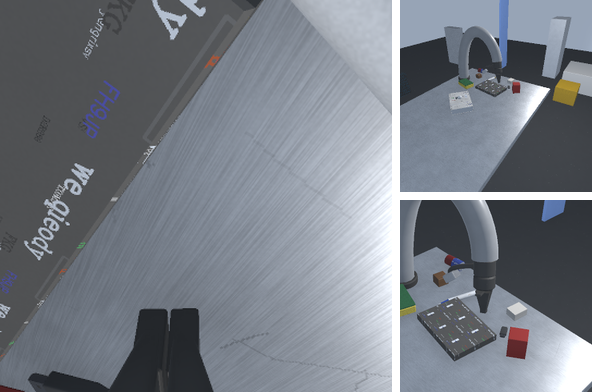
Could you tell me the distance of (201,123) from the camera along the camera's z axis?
8.3 cm

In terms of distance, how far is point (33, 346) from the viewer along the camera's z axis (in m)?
0.17

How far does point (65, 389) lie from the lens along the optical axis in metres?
0.17

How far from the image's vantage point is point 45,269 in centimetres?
9.4

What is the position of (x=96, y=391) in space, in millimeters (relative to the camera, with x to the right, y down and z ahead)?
(-40, 79, 171)

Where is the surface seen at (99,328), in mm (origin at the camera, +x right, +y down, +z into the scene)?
(-33, 46, 146)

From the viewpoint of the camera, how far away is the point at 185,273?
0.371ft

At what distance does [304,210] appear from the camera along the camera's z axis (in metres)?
0.09

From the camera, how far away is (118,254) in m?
0.12

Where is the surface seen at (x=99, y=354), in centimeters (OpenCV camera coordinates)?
(-3.6, 5.9, 15.9)

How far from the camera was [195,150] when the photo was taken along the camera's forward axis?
88 mm

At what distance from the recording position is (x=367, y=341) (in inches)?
4.19
